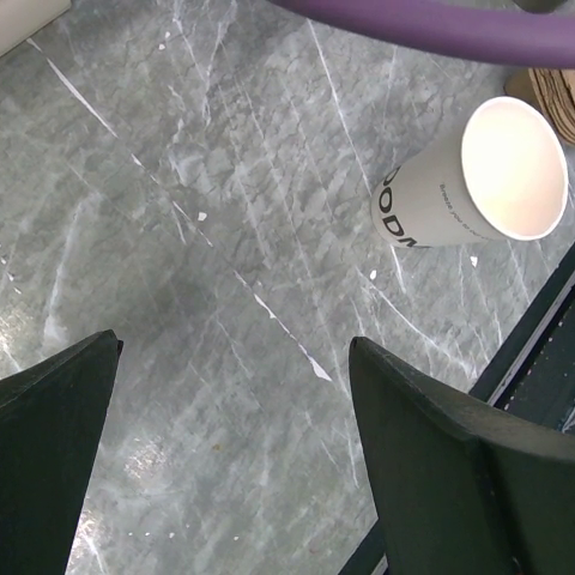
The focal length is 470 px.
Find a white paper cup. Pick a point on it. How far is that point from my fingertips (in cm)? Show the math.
Where the fingertips would meet: at (231, 346), depth: about 14.9 cm
White paper cup: at (492, 180), depth: about 30.6 cm
Ahead = object depth - fingertip depth = 30.6 - 14.9 = 15.7 cm
Right of the fingertips: about 16.6 cm
Down from the fingertips: about -9.0 cm
Total distance = sqrt(ahead^2 + right^2 + down^2) = sqrt(15.7^2 + 16.6^2 + (-9.0)^2) = 24.6 cm
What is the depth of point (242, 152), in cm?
33.8
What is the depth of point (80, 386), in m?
0.120
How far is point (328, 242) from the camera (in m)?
0.357
